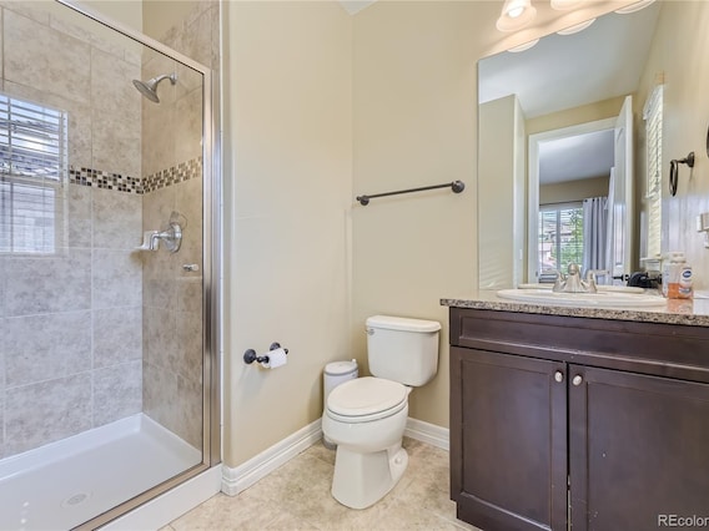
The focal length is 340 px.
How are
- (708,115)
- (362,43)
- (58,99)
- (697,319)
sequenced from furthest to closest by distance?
(362,43) → (58,99) → (708,115) → (697,319)

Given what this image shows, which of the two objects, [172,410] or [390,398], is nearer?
[390,398]

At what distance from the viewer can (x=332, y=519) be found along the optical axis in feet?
4.47

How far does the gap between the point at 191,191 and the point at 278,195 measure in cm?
43

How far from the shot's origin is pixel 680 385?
0.95 meters

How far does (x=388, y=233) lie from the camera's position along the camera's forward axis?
209 cm

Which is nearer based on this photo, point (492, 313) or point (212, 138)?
point (492, 313)

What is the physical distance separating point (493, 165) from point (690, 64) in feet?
2.40

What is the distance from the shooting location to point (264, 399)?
65.5 inches

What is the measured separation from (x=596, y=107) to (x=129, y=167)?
2.46 m

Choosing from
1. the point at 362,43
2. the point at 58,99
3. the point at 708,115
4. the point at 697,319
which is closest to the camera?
the point at 697,319

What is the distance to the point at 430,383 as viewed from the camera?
1.95m

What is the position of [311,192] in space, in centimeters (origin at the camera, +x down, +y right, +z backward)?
(-42, -25, -195)

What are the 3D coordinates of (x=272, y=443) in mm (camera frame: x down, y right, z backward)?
(896, -415, -1703)

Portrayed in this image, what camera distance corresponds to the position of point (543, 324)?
113 cm

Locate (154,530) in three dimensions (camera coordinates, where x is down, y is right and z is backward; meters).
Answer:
(1.02, -0.77, -1.27)

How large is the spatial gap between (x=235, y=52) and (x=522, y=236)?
1603mm

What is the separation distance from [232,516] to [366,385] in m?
0.76

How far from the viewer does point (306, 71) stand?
6.28ft

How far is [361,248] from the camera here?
2.19 m

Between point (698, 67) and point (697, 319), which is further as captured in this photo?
point (698, 67)

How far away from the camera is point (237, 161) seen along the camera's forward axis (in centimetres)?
155

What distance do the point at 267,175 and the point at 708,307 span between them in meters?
1.71
